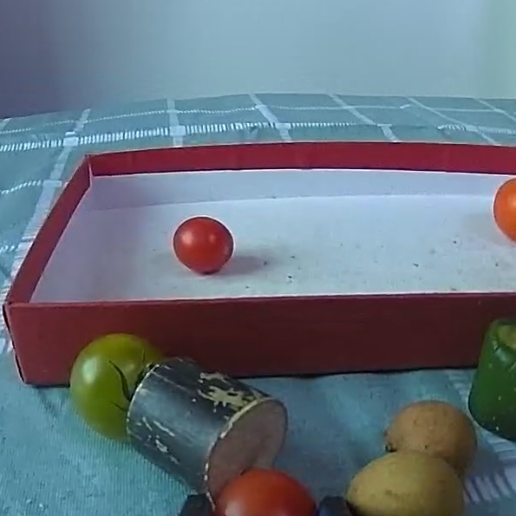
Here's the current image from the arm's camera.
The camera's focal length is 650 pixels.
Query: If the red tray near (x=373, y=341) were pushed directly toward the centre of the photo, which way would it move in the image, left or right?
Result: Left.
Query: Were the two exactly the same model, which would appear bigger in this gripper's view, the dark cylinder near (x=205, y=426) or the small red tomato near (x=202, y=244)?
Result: The dark cylinder.
